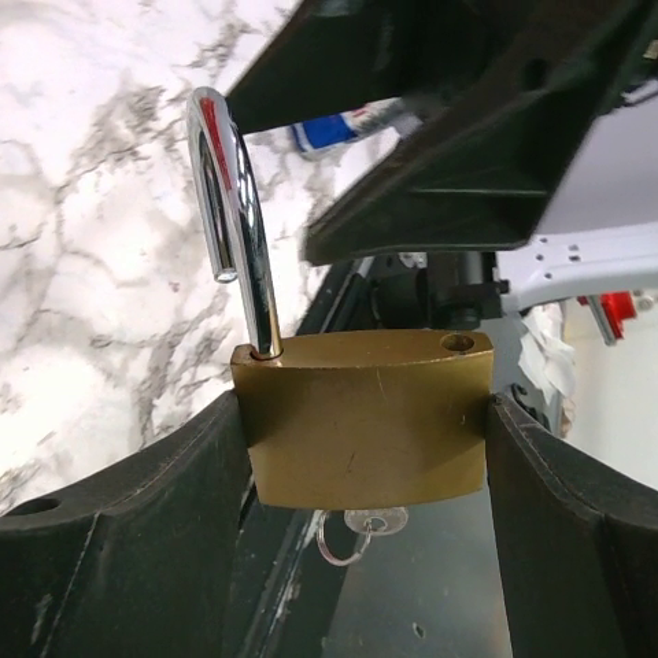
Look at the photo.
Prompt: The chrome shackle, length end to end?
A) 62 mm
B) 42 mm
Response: A)

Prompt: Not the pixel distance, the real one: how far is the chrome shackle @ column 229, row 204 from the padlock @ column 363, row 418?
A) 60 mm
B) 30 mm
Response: A)

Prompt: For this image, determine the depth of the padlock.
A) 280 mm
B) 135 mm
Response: B)

